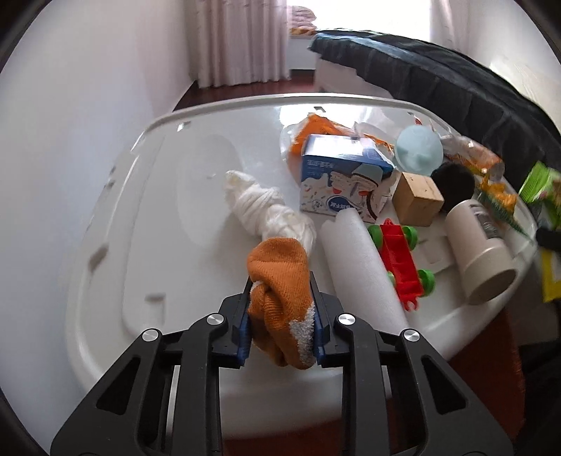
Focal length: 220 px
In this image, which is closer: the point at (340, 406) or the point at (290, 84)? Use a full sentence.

Of the two, the point at (340, 406) and the point at (290, 84), the one nearest the camera is the point at (340, 406).

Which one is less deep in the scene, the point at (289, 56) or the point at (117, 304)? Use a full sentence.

Of the point at (289, 56) and the point at (117, 304), nearest the camera position is the point at (117, 304).

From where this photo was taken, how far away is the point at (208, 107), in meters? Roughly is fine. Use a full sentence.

Looking through the camera, the point at (208, 107) is about 0.33 m away.

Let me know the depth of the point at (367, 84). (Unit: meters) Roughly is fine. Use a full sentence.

The camera sees the point at (367, 84) at a depth of 0.73 m.

